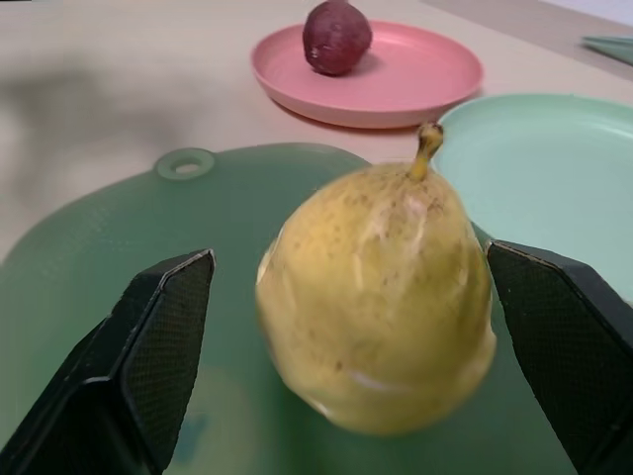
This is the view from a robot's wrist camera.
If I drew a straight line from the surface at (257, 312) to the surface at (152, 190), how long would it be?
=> 14.3 centimetres.
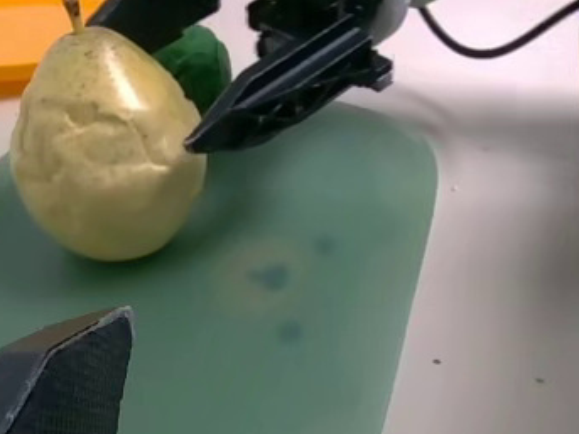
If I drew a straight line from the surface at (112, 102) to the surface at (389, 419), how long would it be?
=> 13.9 centimetres.
